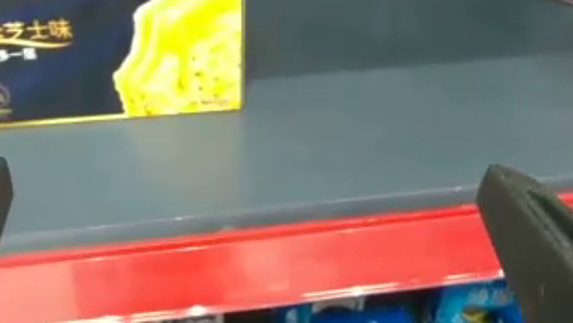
1. What's the depth to point (109, 54), in millimetres? Reply in plain English.
It's about 326 mm away.
2. What's the depth to point (26, 198), in millimetres? Reply in plain English.
It's about 295 mm away.
3. What's the depth to point (524, 39), in millimetres? Reply in plain English.
It's about 456 mm away.
4. What's the depth to point (10, 287), in millimetres? Reply in plain English.
It's about 270 mm away.
5. What's the depth to point (420, 191), in millimetres? Reply in plain English.
It's about 323 mm away.
